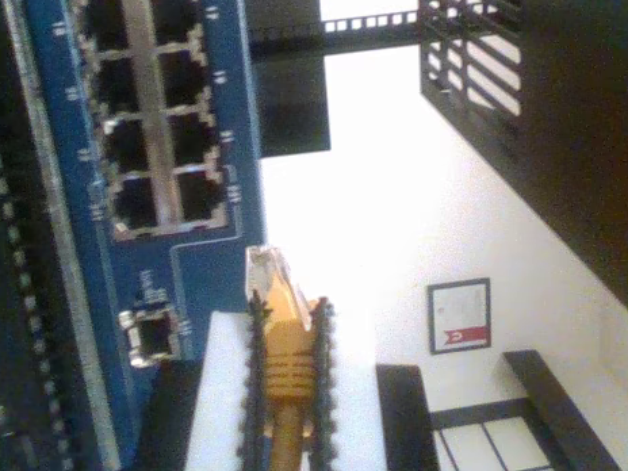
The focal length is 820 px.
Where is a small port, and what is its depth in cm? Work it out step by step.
Position in the image: (184, 79)
Edge pixels: (179, 51), (188, 105)
Size in the image = sqrt((188 - 179)^2 + (105 - 51)^2) = 55 px
True size ≈ 1.2 cm
Distance = focal length * true size / size in the image = 820 * 1.2 / 55 = 17.9 cm
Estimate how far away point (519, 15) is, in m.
0.42
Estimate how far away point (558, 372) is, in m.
3.74
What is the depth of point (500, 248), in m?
3.46
